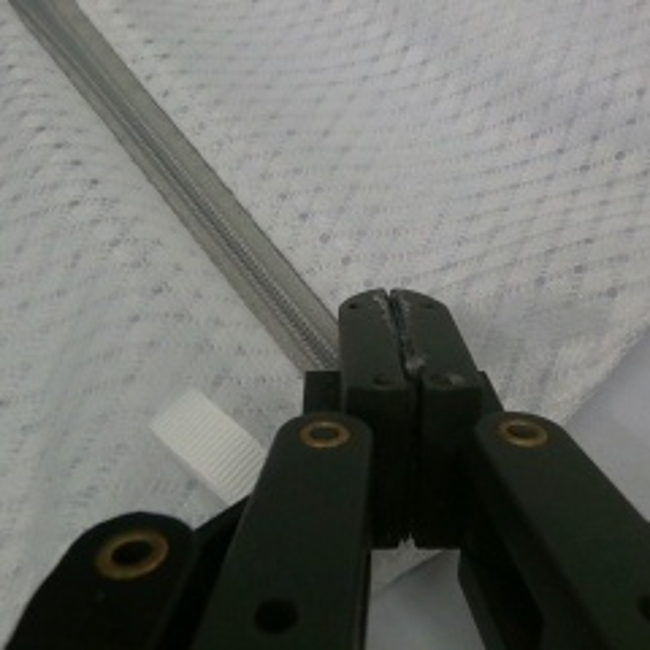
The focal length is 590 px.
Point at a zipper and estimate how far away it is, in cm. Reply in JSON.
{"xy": [188, 174], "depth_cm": 14.1}
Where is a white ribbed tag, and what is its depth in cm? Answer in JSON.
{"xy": [207, 437], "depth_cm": 9.5}
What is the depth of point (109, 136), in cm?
15.7
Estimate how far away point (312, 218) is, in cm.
12.4
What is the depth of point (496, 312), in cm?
11.1
